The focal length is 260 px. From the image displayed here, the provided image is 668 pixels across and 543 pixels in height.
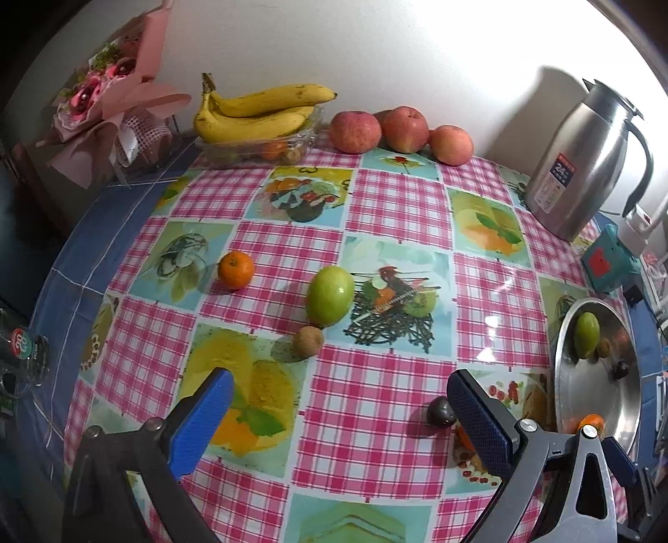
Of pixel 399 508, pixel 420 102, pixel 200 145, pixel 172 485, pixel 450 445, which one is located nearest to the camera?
pixel 172 485

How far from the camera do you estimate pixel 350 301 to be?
0.685 feet

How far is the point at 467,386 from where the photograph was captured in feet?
0.294

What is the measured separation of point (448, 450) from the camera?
17.0 cm

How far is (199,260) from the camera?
0.837ft

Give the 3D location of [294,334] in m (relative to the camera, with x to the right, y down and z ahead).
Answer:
(-0.039, 0.035, 0.219)

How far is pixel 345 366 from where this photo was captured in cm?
20.6

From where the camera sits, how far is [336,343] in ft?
0.708

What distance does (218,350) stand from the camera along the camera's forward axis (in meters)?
0.209

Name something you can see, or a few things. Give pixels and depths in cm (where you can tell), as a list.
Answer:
- small brown fruit (308,341): 19.6 cm
- green fruit (330,296): 19.8 cm
- glass bottle (25,359)
- teal box (610,263)
- orange (236,270): 21.9 cm
- dark plum (441,412): 16.9 cm

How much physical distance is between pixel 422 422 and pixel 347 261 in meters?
0.166

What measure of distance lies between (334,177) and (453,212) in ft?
0.528

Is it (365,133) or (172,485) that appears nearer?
(172,485)

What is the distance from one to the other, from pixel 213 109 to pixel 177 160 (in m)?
0.141

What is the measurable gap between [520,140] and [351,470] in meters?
0.546

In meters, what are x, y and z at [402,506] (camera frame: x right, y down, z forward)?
(0.051, 0.168, 0.148)

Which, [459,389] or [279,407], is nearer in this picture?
[459,389]

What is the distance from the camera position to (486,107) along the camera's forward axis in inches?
11.42
